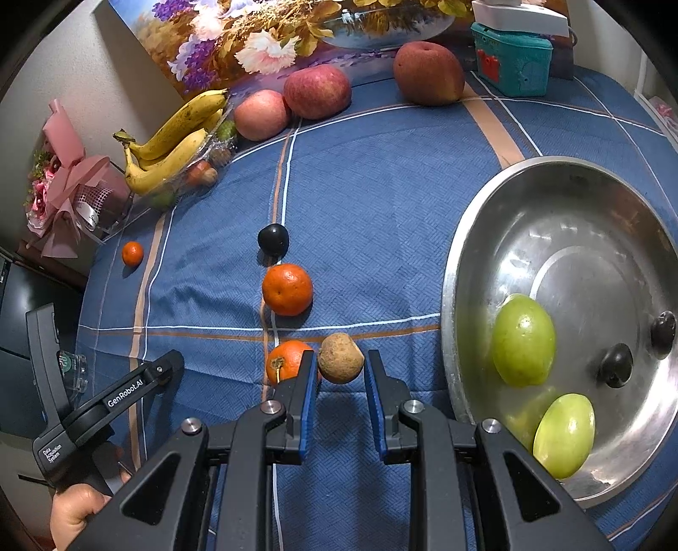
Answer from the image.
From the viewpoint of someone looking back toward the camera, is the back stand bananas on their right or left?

Right

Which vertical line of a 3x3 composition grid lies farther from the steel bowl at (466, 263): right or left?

Left

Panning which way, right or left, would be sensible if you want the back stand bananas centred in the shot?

Left

